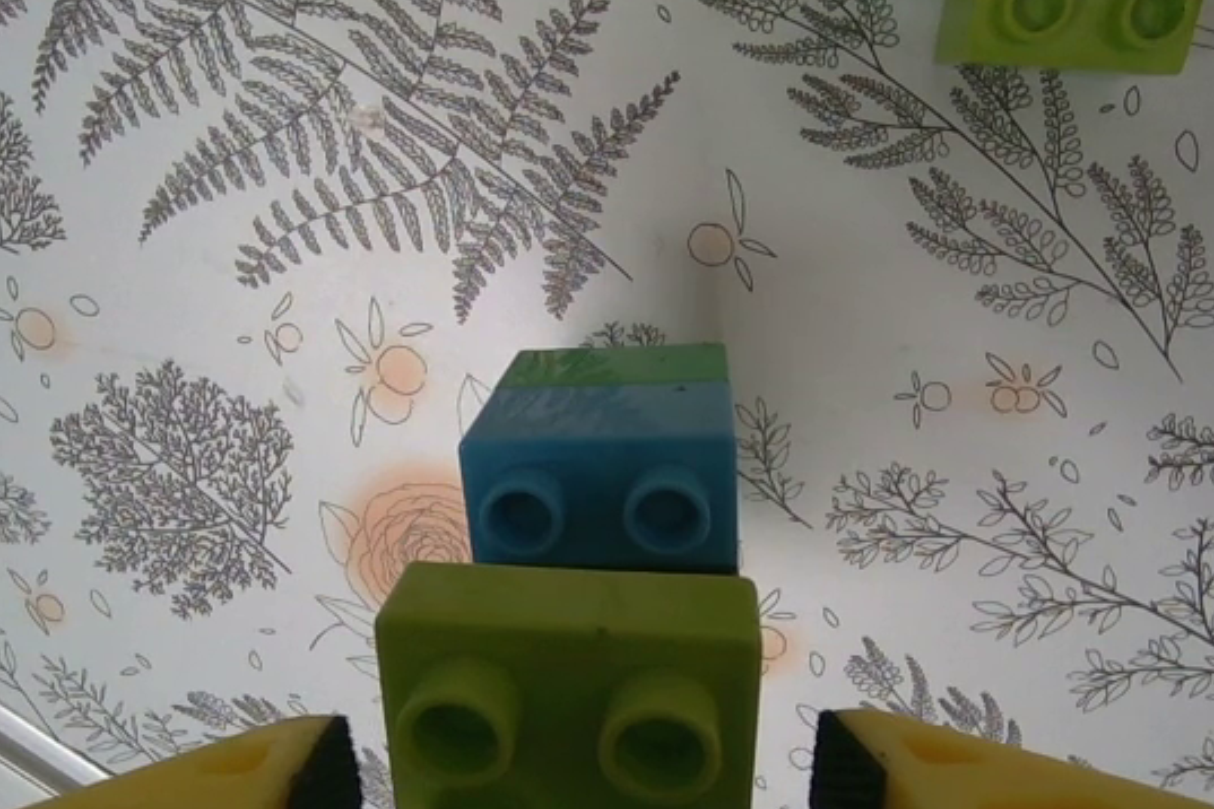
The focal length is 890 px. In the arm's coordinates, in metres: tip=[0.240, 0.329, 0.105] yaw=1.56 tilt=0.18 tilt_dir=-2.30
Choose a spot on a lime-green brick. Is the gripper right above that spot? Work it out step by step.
Lime-green brick: pixel (570, 758)
Spot straight below the gripper: (587, 753)
Offset right in the image ≈ -0.001 m
Offset up in the image ≈ 0.005 m
Image right, in the arm's axes = (cos(yaw), sin(yaw)) = (cos(1.56), sin(1.56)) = (0.011, 1.000)
Image up, in the arm's axes = (-sin(yaw), cos(yaw)) = (-1.000, 0.011)
Move = offset right · image right + offset up · image up = -0.001 · (0.011, 1.000) + 0.005 · (-1.000, 0.011) = (-0.005, -0.001) m
Goal = tip + move = (0.240, 0.329) + (-0.005, -0.001) = (0.235, 0.328) m
Length of the move = √((-0.005)² + (-0.001)²) = 0.005 m
Lined up (within 0.02 m)? 0.005 < 0.02, so yes
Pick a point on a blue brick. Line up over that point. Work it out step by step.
Blue brick: pixel (604, 475)
Spot straight below the gripper: (587, 753)
Offset right in the image ≈ 0.000 m
Offset up in the image ≈ 0.025 m
Image right, in the arm's axes = (cos(yaw), sin(yaw)) = (cos(1.56), sin(1.56)) = (0.011, 1.000)
Image up, in the arm's axes = (-sin(yaw), cos(yaw)) = (-1.000, 0.011)
Move = offset right · image right + offset up · image up = 0.000 · (0.011, 1.000) + 0.025 · (-1.000, 0.011) = (-0.025, 0.000) m
Goal = tip + move = (0.240, 0.329) + (-0.025, 0.000) = (0.215, 0.329) m
Length of the move = √((-0.025)² + 0.000²) = 0.025 m
Lined up already (within 0.02 m)? 0.025 ≥ 0.02, so no
